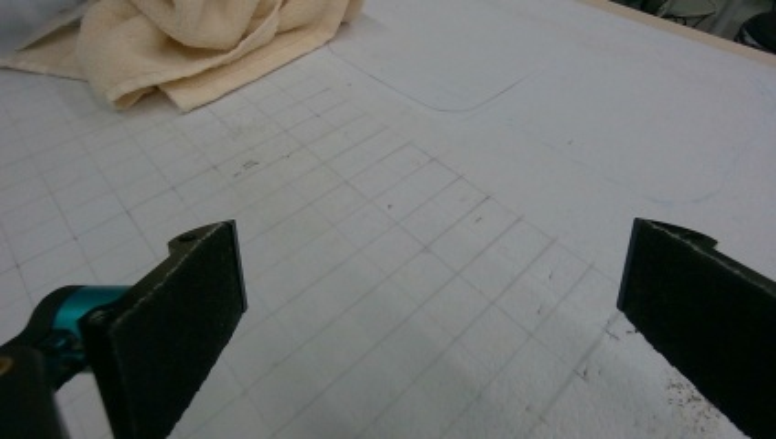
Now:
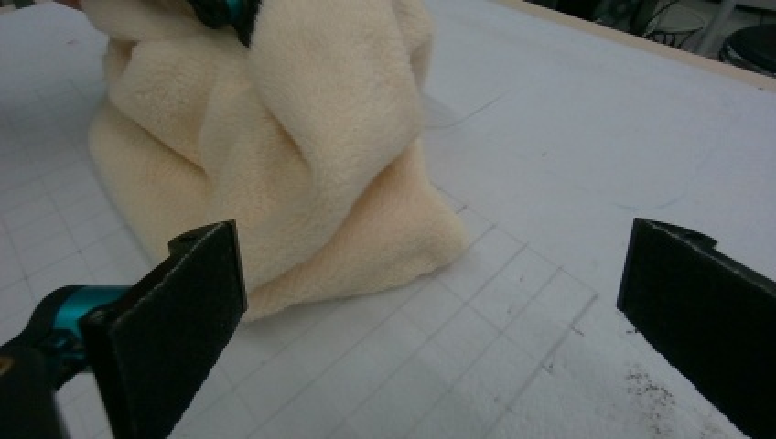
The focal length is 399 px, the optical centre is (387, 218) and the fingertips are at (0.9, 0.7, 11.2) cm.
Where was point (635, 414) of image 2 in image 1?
[678, 427]
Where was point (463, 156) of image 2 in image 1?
[485, 142]
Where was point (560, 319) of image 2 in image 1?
[594, 321]
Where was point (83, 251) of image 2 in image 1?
[79, 238]
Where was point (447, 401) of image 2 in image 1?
[475, 409]
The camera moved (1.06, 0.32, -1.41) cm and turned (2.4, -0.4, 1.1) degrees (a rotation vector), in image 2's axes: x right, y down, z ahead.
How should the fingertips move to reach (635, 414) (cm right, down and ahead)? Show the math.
In image 1: (678, 427)
Lens distortion: small
Without the rotation = (678, 427) rotated by (-2.4, 0.4, -1.1) degrees = (693, 444)
Disparity in x = 693 − 635 = 58 px
Pixels from centre = 693 − 387 = 306 px
Depth = (focal length × move right − pixels from centre × move ahead) ÷ disparity = (399 × 1.06 − 306 × (-1.41)) ÷ 58 = (422.94 − (-431.46)) ÷ 58 = 854.4 ÷ 58 = 14.7 cm
Right of the camera ≈ 9.3 cm
Down from the camera ≈ 7.3 cm
Offset = (right, down, depth) − fingertips = (9.3, 7.3, 14.7) − (0.9, 0.7, 11.2) = (8.4, 6.6, 3.5) cm
Is that point where the fingertips would close? no
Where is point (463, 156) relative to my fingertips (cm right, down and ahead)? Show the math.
In image 1: (485, 142)
Lens distortion: small
Without the rotation = (485, 142) rotated by (-2.4, 0.4, -1.1) degrees = (486, 157)
Disparity in x = 486 − 463 = 23 px
Pixels from centre = 486 − 387 = 99 px
Depth = (focal length × move right − pixels from centre × move ahead) ÷ disparity = (399 × 1.06 − 99 × (-1.41)) ÷ 23 = (422.94 − (-139.59)) ÷ 23 = 562.53 ÷ 23 = 24.5 cm
Right of the camera = (x − centre x) × depth ÷ focal length = (463 − 387) × 24.5 ÷ 399 = 4.7 cm
Down from the camera = (y − centre y) × depth ÷ focal length = (156 − 218) × 24.5 ÷ 399 = -3.8 cm
Offset = (right, down, depth) − fingertips = (4.7, -3.8, 24.5) − (0.9, 0.7, 11.2) = (3.8, -4.5, 13.3) cm
Is that point where the fingertips would close? no
